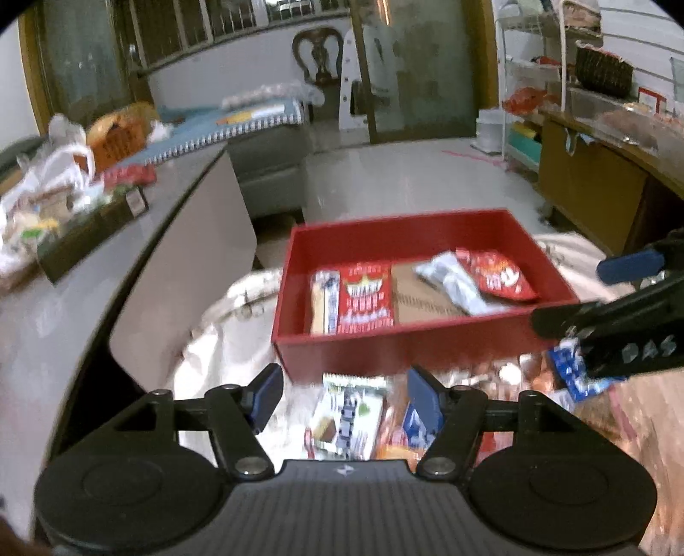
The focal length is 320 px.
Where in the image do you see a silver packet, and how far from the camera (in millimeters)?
[448, 285], 347 millimeters

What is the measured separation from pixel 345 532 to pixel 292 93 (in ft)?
4.235

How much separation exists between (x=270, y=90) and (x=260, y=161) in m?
0.455

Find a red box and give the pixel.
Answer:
[402,344]

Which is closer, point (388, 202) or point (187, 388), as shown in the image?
point (187, 388)

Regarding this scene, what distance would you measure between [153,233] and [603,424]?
0.515 metres

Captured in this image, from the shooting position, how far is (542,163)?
0.793 m

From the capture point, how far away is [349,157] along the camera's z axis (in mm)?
1605

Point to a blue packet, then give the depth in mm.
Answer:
(573, 371), 242 mm

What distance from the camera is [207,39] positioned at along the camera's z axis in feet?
6.573

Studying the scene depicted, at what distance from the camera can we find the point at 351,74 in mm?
1759

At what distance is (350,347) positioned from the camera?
0.259 m

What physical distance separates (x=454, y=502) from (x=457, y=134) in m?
2.089

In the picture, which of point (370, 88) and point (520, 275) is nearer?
point (520, 275)

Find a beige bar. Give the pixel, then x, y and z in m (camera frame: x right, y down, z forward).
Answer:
(324, 297), at (-0.023, 0.001, 0.353)

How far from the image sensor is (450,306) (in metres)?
0.348

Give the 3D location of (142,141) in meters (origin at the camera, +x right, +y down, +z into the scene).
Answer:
(-0.700, -0.538, 0.843)

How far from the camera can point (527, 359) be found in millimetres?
281

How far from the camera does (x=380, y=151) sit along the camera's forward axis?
5.310 feet

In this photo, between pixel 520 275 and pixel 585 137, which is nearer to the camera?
pixel 520 275

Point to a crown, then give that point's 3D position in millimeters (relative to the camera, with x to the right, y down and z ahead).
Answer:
(366, 297), at (22, 1, 330)

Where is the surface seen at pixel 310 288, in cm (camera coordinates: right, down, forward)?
(-4.1, -1.0, 37.6)

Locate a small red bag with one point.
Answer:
(495,274)
